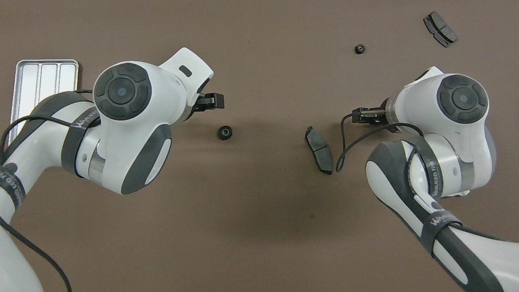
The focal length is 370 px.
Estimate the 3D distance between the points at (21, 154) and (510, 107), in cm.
100.2
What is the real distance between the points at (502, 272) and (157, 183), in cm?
66.4
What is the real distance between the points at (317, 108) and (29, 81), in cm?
68.6
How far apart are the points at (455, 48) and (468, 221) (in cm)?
40.7
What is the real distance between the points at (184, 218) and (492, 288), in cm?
60.7
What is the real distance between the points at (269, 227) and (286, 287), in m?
0.14
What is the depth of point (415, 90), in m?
0.57
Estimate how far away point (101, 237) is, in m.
0.83
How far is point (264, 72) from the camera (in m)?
0.90
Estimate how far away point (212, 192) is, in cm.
85.6
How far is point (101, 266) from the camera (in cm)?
82.6
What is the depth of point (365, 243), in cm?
84.6
